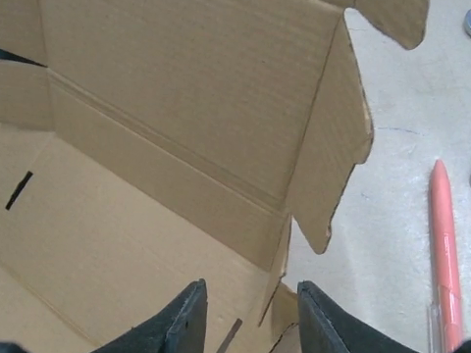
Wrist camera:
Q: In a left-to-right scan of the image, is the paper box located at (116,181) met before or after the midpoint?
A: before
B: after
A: A
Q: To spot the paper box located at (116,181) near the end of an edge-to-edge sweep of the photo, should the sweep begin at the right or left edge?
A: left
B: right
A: B
